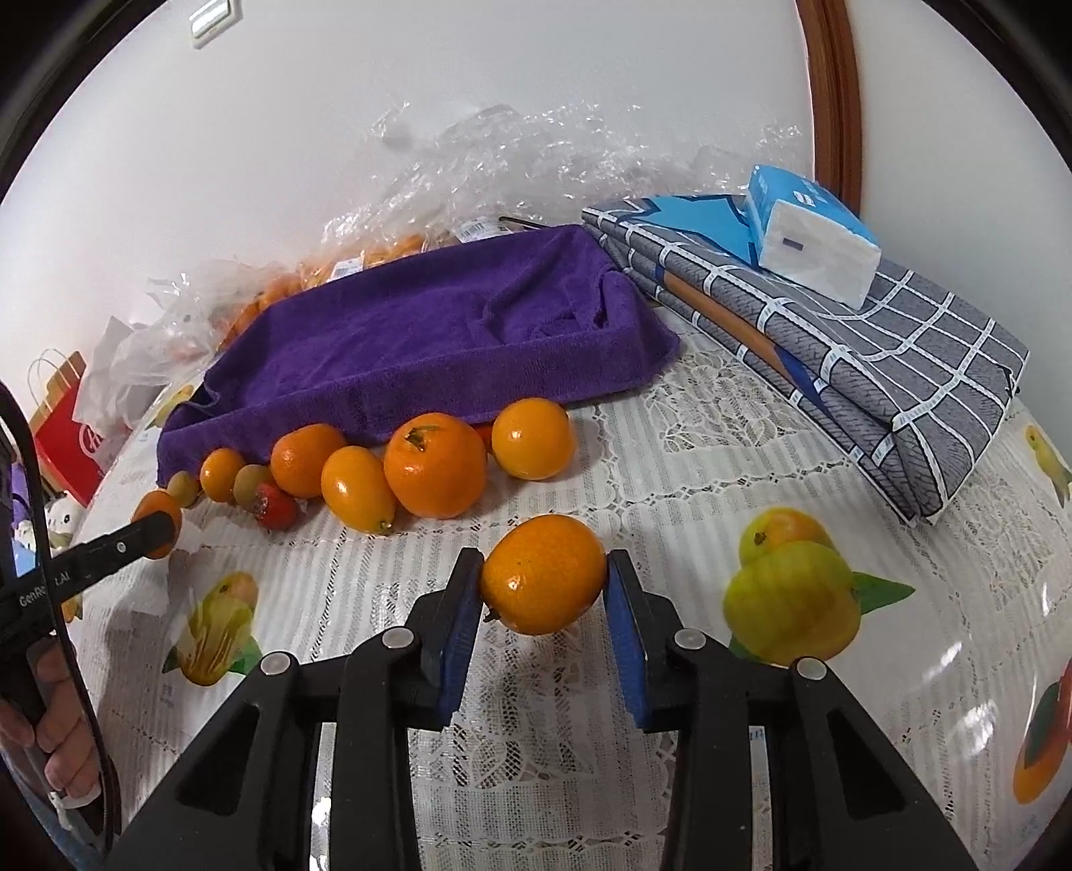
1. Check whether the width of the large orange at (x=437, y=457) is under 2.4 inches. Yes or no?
yes
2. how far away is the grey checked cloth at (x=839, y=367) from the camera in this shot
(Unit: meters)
0.140
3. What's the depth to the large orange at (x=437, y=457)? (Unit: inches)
5.9
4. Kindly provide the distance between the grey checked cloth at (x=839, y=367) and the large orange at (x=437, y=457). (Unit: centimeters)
17.0
